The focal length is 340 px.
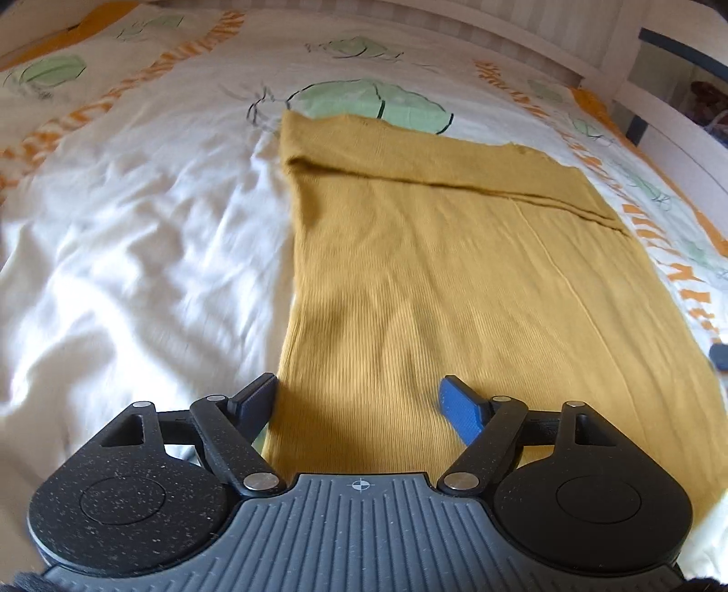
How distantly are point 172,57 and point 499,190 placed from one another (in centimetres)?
69.4

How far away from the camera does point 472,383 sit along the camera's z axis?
15.0cm

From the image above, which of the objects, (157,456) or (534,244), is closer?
(157,456)

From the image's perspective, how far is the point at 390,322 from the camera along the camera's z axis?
0.167m

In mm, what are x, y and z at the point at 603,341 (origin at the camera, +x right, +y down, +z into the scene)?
(160, 24, 181)

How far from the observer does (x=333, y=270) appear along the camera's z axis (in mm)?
184

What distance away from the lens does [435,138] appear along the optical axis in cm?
33.6

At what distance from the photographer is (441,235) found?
0.229 metres

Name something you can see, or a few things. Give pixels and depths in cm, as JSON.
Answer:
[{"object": "mustard-yellow ribbed garment", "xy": [455, 273], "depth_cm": 20.3}, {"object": "white bedsheet", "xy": [137, 273], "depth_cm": 15.2}]

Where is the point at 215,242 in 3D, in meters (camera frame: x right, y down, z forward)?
(-0.087, -0.037, 0.188)

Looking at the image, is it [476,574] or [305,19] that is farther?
[305,19]

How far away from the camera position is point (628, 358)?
173 millimetres

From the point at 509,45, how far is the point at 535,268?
3.893 ft

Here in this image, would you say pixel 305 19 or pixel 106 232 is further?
pixel 305 19

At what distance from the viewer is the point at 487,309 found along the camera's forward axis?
186mm

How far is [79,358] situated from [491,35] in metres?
1.355

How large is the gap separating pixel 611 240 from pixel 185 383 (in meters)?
0.394

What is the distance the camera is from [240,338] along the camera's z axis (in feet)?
0.490
